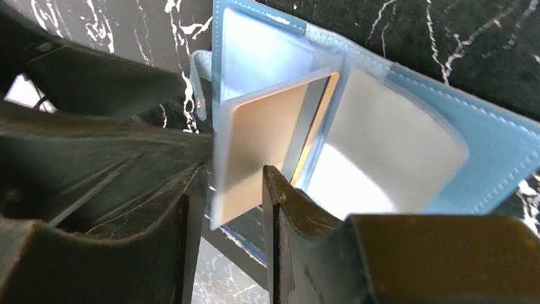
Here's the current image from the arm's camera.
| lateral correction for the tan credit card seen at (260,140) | Right: 1.3 centimetres |
